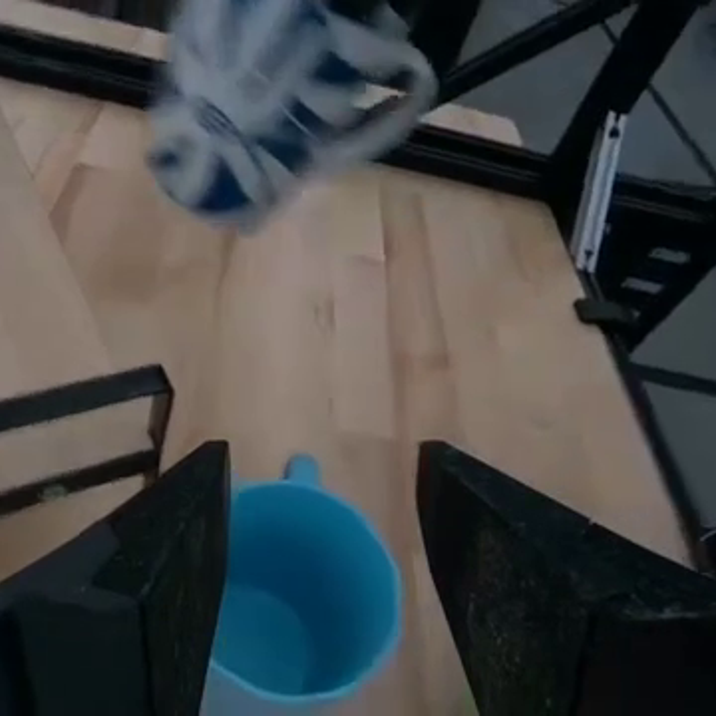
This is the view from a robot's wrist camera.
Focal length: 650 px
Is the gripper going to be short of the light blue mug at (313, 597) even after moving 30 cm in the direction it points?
no

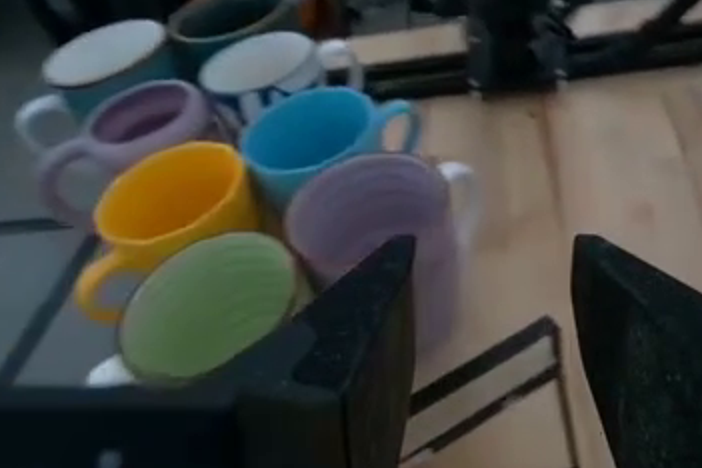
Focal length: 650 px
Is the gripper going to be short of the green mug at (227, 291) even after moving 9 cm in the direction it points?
yes

